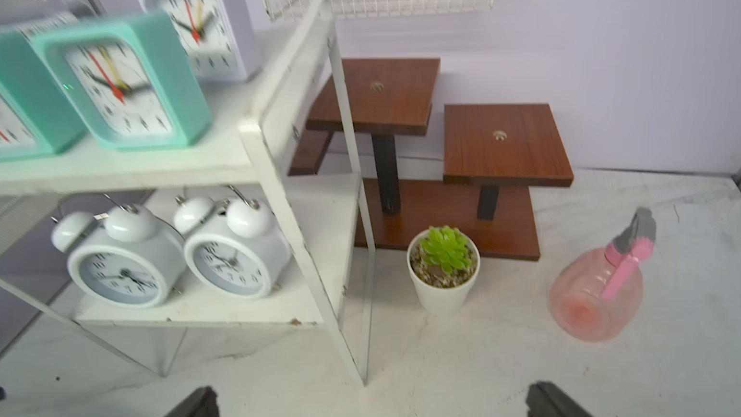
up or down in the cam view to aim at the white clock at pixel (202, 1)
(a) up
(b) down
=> a
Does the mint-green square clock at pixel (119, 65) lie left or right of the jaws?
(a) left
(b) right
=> a
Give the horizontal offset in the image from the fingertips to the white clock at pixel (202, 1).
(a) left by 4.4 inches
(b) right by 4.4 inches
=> a
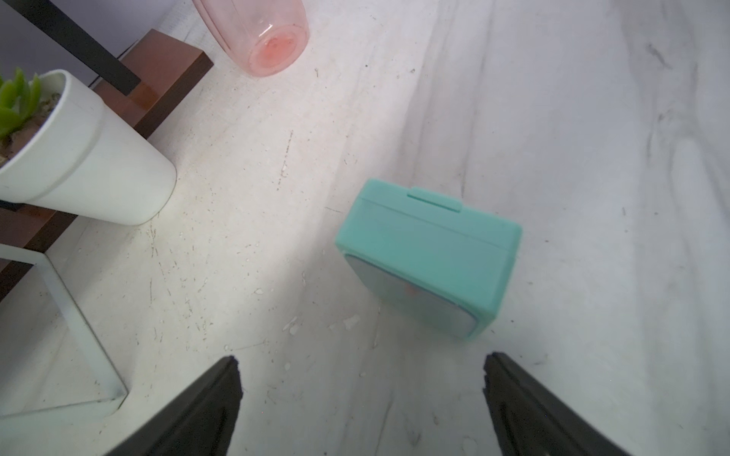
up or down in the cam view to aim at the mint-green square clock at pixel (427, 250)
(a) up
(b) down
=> a
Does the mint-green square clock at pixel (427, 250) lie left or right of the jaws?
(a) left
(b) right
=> b
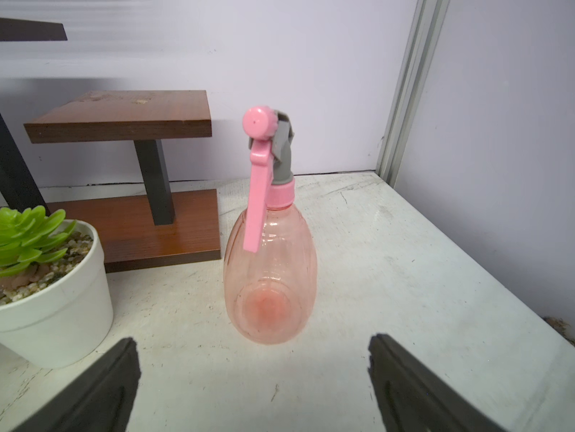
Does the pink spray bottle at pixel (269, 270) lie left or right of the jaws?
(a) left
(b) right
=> b
